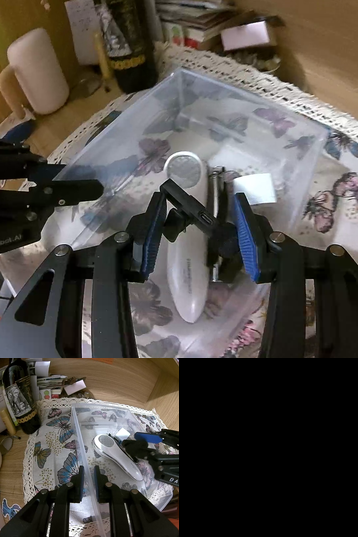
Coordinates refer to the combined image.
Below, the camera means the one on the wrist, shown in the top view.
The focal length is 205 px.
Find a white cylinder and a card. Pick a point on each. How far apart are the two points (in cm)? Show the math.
White cylinder: at (37, 72), depth ≈ 23.8 cm
Card: at (256, 188), depth ≈ 16.5 cm
Difference across the image ≈ 34.6 cm
Depth difference = 23.8 − 16.5 = 7.3 cm
Distance = √(difference across the image² + depth difference²) = √(34.6² + 7.3²) = 35.4 cm
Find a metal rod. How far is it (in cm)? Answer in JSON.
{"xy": [215, 195], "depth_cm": 16.9}
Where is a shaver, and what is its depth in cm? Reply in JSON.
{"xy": [186, 261], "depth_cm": 13.5}
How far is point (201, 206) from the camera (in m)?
0.120
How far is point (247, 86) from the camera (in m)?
0.277
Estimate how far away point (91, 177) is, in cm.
15.8
